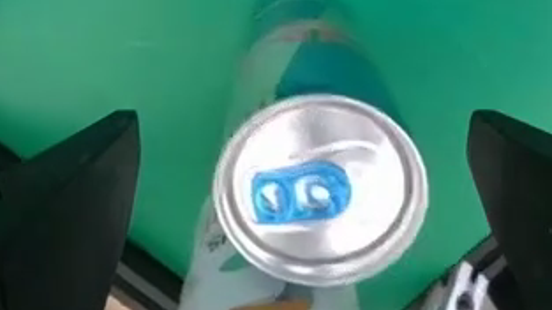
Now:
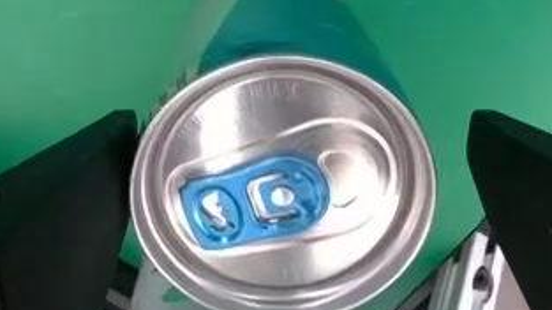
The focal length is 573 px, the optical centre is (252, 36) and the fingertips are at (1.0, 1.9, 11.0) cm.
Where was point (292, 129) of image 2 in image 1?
[330, 145]
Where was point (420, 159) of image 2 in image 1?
[417, 175]
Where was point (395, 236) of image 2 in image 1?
[397, 227]
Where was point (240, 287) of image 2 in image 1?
[276, 255]
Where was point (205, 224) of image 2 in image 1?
[263, 206]
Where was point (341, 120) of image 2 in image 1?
[363, 143]
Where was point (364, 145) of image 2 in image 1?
[377, 162]
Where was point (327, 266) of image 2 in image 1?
[345, 247]
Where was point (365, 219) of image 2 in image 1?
[375, 215]
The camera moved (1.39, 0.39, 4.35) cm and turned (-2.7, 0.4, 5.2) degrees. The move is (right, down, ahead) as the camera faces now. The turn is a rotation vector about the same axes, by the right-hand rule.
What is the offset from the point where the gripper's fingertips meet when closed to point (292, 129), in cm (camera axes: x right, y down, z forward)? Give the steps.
Match in image 1: (330, 145)
Lens distortion: small
With the camera's turn undone = (330, 145) rotated by (2.7, -0.4, -5.2) degrees = (334, 110)
Parallax in x = 334 - 292 = 42 px
Pixels from centre = 334 - 252 = 82 px
Depth = (focal length × move right - pixels from centre × move ahead) / parallax = (573 × 1.39 - 82 × 4.35) / 42 = (796.47 - 356.7) / 42 = 439.77 / 42 = 10.5 cm
Right of the camera = (x - centre x) × depth / focal length = (292 - 252) × 10.5 / 573 = 0.7 cm
Down from the camera = (y - centre y) × depth / focal length = (129 - 36) × 10.5 / 573 = 1.7 cm
Offset = (right, down, depth) - fingertips = (0.7, 1.7, 10.5) - (1.0, 1.9, 11.0) = (-0.3, -0.2, -0.5) cm
Between the fingers? yes
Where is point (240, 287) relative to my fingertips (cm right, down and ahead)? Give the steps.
Match in image 1: (276, 255)
Lens distortion: small
With the camera's turn undone = (276, 255) rotated by (2.7, -0.4, -5.2) degrees = (290, 222)
Parallax in y = 222 - 287 = -65 px
Pixels from centre = 222 - 36 = 186 px
Depth = (focal length × move down - pixels from centre × move ahead) / parallax = (573 × 0.39 - 186 × 4.35) / (-65) = (223.47 - 809.1) / (-65) = -585.63 / (-65) = 9.0 cm
Right of the camera = (x - centre x) × depth / focal length = (240 - 252) × 9.0 / 573 = -0.2 cm
Down from the camera = (y - centre y) × depth / focal length = (287 - 36) × 9.0 / 573 = 3.9 cm
Offset = (right, down, depth) - fingertips = (-0.2, 3.9, 9.0) - (1.0, 1.9, 11.0) = (-1.2, 2.0, -2.0) cm
Between the fingers? maybe
